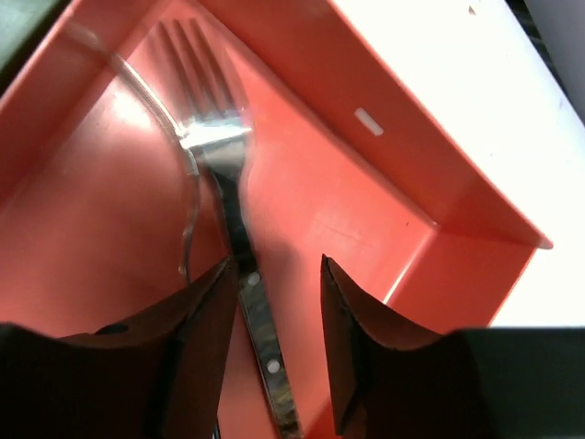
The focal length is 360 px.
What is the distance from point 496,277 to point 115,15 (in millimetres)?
183

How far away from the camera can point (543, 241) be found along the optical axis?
15.2 cm

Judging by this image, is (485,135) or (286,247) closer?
(286,247)

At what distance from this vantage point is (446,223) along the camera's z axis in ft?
0.657

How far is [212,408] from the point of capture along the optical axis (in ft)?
0.343

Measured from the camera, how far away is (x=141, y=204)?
15.0 centimetres

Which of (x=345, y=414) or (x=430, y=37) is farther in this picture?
(x=430, y=37)

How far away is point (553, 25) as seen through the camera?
0.228 metres

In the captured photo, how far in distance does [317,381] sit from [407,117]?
147 mm

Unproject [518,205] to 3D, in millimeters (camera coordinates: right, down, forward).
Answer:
(152, -9, 240)

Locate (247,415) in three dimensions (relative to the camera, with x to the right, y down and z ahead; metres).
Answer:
(-0.023, 0.102, 0.185)

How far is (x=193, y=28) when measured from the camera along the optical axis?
0.482 ft

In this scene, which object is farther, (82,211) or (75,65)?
(82,211)

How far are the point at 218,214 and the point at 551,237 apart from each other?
0.800ft

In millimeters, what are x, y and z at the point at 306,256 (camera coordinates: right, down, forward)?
(7, 19, 184)

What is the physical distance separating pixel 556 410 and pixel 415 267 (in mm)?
184

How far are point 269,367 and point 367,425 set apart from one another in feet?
0.369

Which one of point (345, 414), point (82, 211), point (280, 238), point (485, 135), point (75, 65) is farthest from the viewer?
point (485, 135)

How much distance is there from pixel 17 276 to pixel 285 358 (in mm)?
125

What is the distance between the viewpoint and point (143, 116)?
0.145 meters

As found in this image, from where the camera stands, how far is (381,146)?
0.162 meters

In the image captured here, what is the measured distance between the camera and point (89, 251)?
5.72 inches

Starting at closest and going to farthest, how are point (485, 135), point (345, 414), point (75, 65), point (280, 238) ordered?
point (345, 414) < point (75, 65) < point (280, 238) < point (485, 135)
